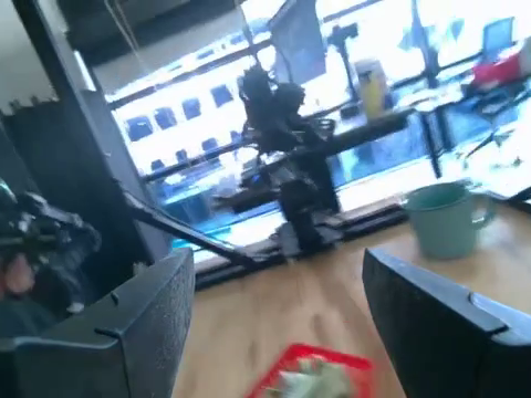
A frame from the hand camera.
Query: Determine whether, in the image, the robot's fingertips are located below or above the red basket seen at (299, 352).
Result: Above.
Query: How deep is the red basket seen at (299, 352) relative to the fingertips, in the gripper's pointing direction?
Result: Approx. 24.5 centimeters.
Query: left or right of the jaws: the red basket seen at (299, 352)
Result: Right.
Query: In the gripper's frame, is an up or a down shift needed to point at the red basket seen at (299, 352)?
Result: Down.
